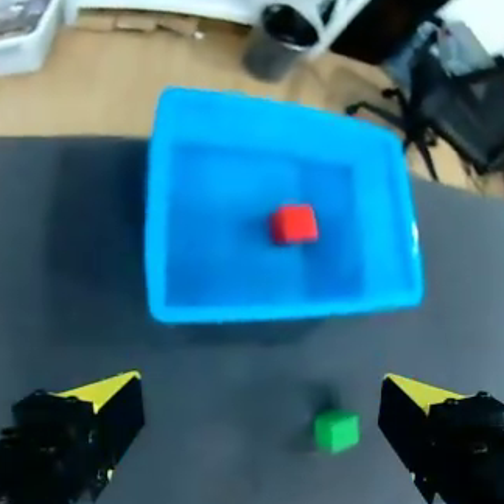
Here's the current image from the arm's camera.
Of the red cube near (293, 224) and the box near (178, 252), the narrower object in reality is the red cube.
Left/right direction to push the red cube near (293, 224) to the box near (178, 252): left.
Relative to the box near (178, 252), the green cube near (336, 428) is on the right in the image.
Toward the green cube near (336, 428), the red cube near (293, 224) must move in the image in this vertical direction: down.
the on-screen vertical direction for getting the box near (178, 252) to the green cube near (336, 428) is down
